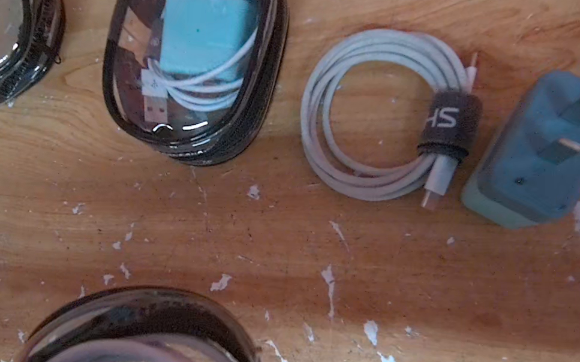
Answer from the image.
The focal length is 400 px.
Question: Compute the depth of the spot at pixel (540, 132) in camera coordinates. In millimeters, please. Number only.
Answer: 138

Question: Say the depth of the spot at pixel (233, 237). In millimeters, please. Number only.
Answer: 197

Question: Which is nearest the camera out of the spot at pixel (66, 26) and the spot at pixel (541, 133)?
Answer: spot at pixel (541, 133)

Question: distance from camera to the spot at pixel (452, 212), in millimeters? Number only.
Answer: 182

Question: Depth of the spot at pixel (537, 305) from the viewer, in millimeters? Number only.
Answer: 169

